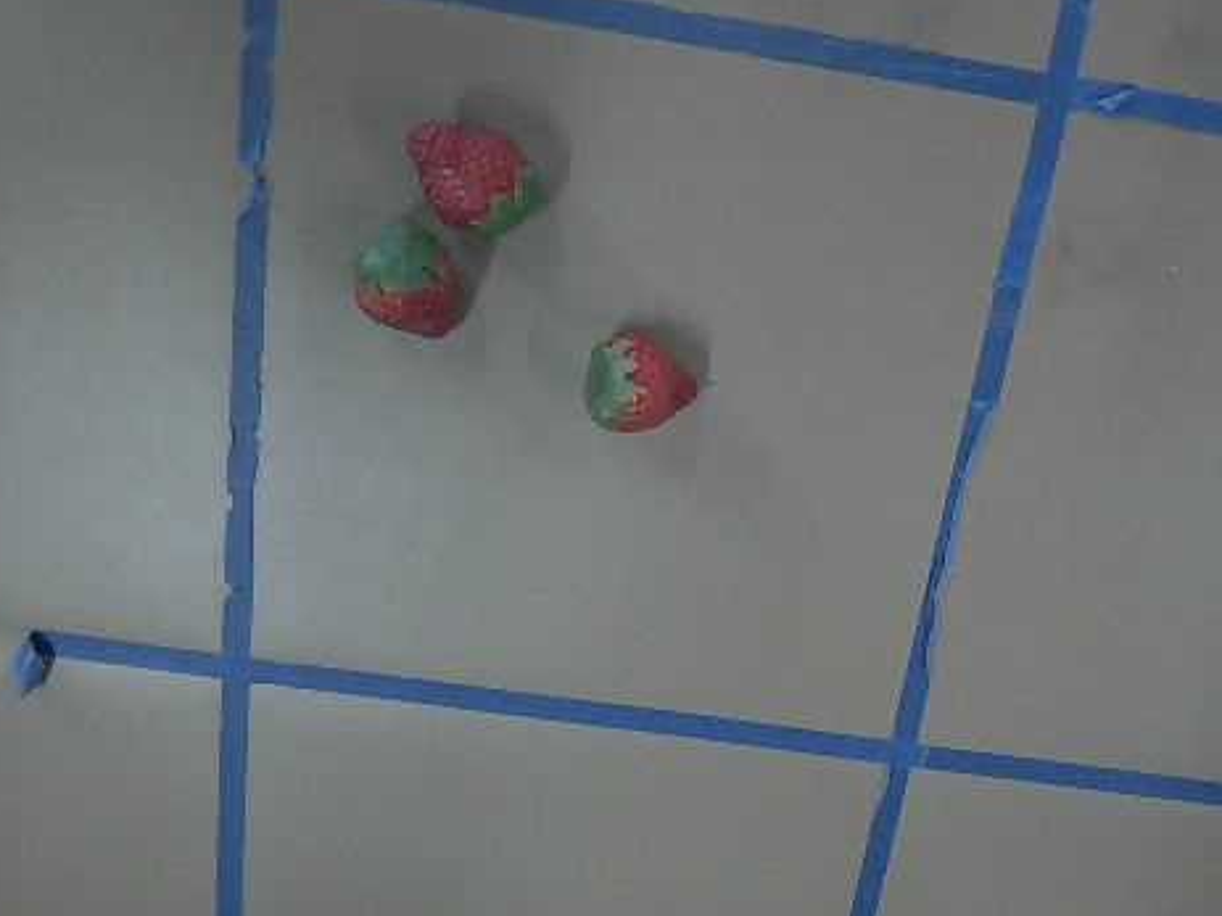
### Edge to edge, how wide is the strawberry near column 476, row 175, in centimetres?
3.0 cm.

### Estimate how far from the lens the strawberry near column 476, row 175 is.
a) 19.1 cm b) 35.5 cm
b

